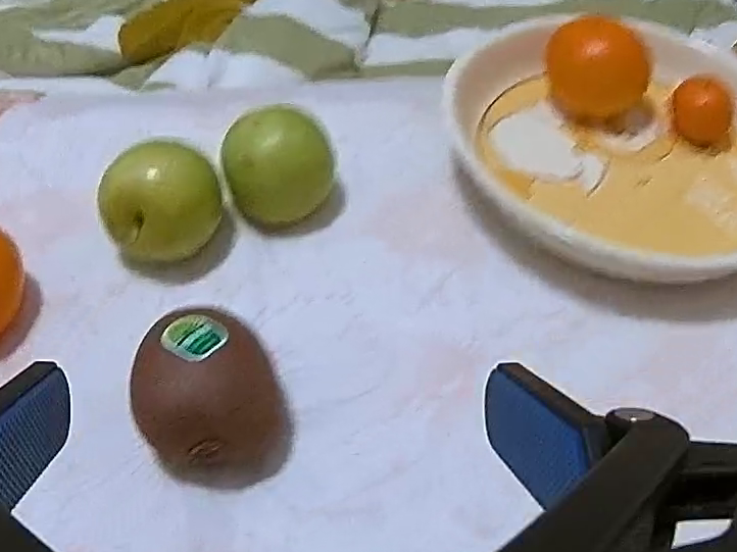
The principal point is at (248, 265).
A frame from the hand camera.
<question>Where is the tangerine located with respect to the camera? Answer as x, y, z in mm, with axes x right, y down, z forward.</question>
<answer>[227, -44, 355]</answer>
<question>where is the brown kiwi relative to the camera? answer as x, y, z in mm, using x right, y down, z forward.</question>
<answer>[-21, 67, 242]</answer>
